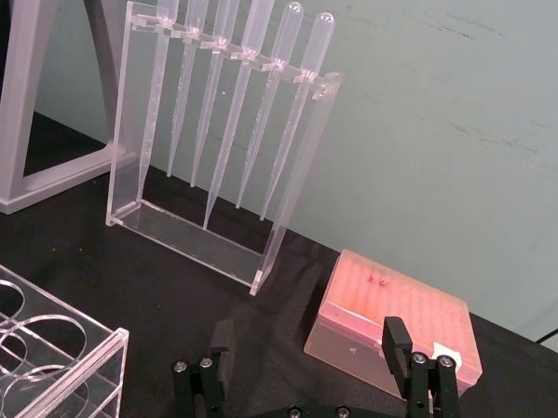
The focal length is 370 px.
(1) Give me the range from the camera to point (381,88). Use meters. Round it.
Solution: 0.62
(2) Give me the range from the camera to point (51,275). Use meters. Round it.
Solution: 0.28
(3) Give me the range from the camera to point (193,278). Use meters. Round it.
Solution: 0.32
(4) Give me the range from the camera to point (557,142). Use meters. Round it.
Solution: 0.57
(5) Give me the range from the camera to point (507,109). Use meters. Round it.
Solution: 0.57
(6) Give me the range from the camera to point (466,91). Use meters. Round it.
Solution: 0.58
